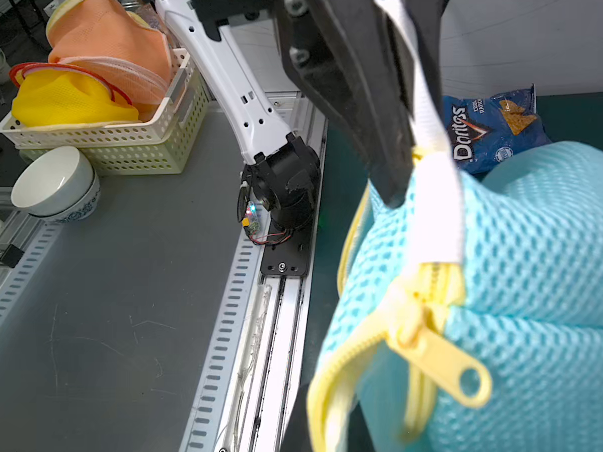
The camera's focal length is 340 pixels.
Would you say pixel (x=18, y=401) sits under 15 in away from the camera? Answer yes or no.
No
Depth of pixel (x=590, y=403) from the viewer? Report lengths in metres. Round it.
0.08 m
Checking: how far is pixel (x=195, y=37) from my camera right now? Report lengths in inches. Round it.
15 in
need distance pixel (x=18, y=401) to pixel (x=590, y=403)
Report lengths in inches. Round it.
25 in
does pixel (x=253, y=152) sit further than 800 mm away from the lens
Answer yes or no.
No
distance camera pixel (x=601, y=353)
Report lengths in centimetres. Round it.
8 cm
